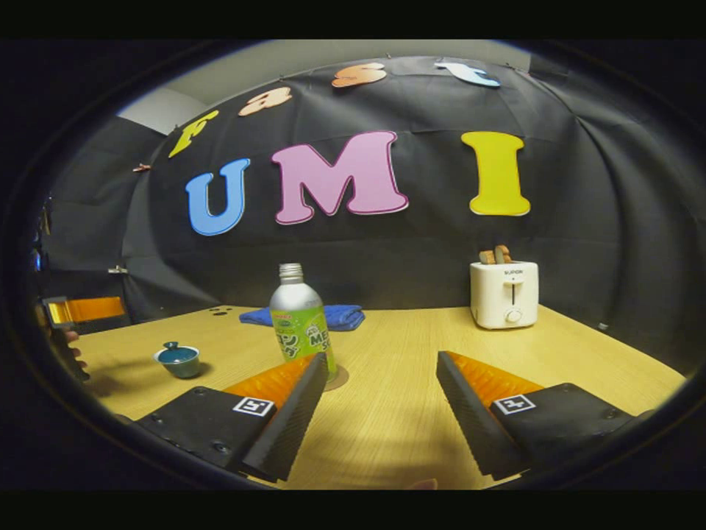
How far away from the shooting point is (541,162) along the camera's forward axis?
0.39 metres

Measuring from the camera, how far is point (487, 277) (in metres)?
0.37

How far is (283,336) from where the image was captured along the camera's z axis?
0.23 meters

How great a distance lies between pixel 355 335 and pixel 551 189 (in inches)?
28.44

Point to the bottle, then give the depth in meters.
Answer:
(299, 320), 0.229 meters

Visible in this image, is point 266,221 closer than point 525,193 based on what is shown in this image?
No

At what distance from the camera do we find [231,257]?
2.265 feet

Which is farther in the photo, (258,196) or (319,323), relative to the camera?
(258,196)

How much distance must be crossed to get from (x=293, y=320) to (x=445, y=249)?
0.45 m

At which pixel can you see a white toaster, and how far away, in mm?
[504, 294], 350 mm

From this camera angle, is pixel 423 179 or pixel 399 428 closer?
pixel 399 428

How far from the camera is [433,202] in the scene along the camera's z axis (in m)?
0.52

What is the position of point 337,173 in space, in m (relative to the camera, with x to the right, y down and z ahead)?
(-0.047, -0.278, 0.545)

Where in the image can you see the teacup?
(179, 361)

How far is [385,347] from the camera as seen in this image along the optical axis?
0.36 meters

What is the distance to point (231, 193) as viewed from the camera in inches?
23.92

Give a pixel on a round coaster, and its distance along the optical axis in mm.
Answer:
(337, 380), 255 mm

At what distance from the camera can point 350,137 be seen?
0.52 m

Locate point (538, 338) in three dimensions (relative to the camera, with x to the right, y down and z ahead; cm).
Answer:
(33.1, 14.4, 26.9)

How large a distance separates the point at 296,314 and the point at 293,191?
18.58 inches

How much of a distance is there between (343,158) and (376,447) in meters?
0.65
